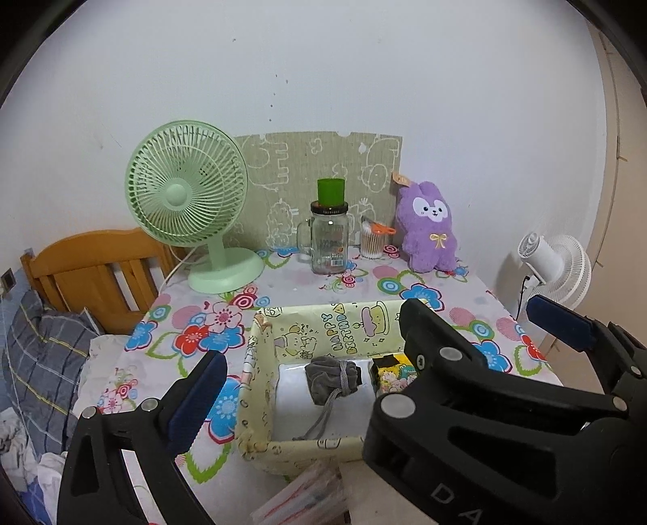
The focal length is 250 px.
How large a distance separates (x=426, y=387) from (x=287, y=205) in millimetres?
558

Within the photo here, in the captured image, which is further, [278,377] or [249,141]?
[249,141]

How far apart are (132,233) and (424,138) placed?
780 mm

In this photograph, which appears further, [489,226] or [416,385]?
[489,226]

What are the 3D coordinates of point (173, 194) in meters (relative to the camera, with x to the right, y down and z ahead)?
(-0.223, -0.128, 0.297)

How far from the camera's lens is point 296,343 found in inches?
11.00

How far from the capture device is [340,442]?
0.460 feet

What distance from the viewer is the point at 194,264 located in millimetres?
508

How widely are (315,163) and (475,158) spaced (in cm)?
43.3

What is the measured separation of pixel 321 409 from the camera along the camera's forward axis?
0.821 ft

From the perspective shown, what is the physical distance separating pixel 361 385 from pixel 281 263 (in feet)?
1.150

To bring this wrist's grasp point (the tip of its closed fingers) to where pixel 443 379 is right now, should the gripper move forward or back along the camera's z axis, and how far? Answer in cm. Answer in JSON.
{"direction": "back", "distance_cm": 7.0}

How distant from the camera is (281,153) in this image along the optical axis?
19.51 inches

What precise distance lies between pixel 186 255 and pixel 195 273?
13.9cm

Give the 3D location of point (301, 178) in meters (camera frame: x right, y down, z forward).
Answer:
(-0.058, -0.238, 0.532)

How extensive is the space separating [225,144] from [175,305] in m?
0.306

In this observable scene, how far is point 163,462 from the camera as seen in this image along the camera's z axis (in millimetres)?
42

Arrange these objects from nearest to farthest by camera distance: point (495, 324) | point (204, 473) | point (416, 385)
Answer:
point (416, 385), point (204, 473), point (495, 324)

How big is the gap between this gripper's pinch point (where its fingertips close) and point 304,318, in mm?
135

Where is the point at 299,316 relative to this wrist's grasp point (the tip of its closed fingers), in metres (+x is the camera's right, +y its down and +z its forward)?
(-0.028, 0.002, 0.131)

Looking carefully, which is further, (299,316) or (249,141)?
(249,141)

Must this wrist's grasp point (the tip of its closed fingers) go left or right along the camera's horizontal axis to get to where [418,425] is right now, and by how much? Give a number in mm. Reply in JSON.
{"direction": "right", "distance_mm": 21}

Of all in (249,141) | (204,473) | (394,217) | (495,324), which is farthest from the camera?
(394,217)

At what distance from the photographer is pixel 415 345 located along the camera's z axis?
0.083m

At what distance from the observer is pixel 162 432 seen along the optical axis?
0.057 m

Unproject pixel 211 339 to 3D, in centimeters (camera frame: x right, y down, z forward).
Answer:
(-17.5, 8.8, 34.6)

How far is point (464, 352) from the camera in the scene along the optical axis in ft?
0.221
